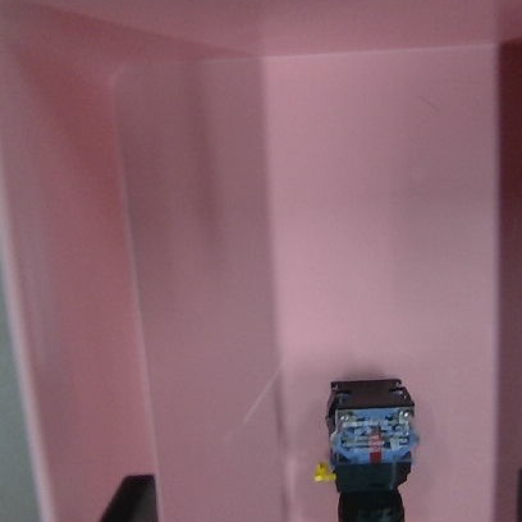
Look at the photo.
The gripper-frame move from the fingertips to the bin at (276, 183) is 1.7 centimetres left, 8.4 centimetres up and 7.2 centimetres forward.
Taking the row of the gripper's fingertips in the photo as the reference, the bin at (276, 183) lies above it.
